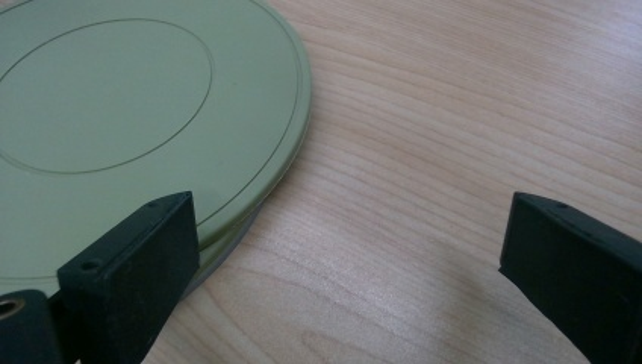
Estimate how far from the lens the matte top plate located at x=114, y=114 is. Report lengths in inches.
about 4.3 inches
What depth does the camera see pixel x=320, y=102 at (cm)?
about 14.3 centimeters
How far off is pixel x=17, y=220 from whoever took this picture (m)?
about 0.089 meters
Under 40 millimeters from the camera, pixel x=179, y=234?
no
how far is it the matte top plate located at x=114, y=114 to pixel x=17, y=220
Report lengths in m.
about 0.041 meters
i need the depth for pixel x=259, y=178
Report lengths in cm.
about 10.7 centimeters
